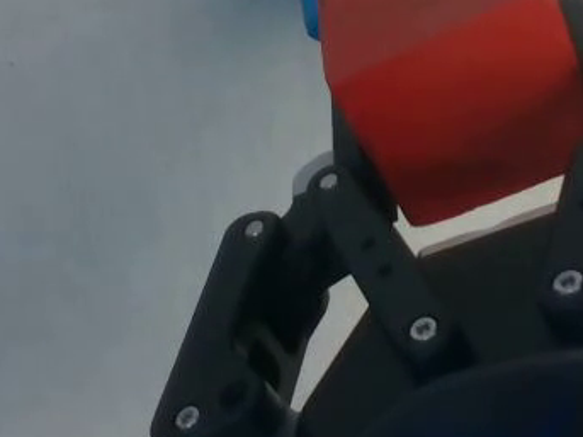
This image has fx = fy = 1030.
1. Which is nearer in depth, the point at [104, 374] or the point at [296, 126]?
The point at [296, 126].
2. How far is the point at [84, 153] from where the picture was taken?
Roughly 36.0 cm.
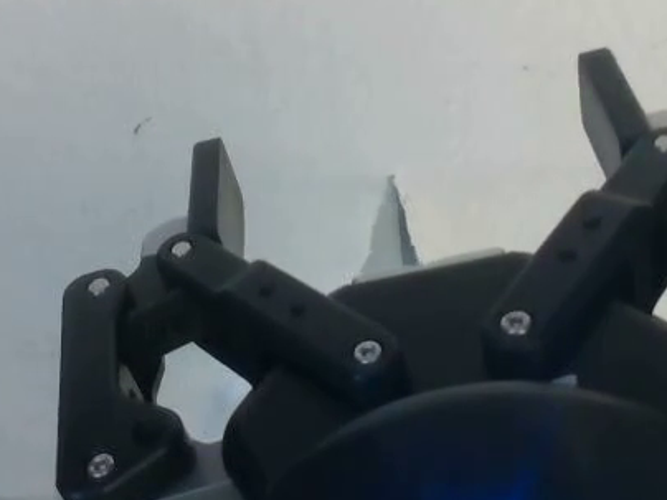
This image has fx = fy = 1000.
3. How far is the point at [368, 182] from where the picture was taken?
Roughly 62.3 cm.
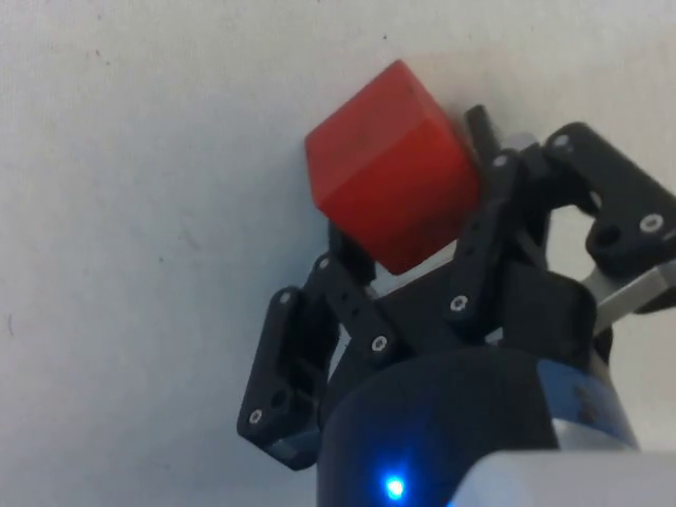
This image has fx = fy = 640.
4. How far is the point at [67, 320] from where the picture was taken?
Roughly 30.4 cm.
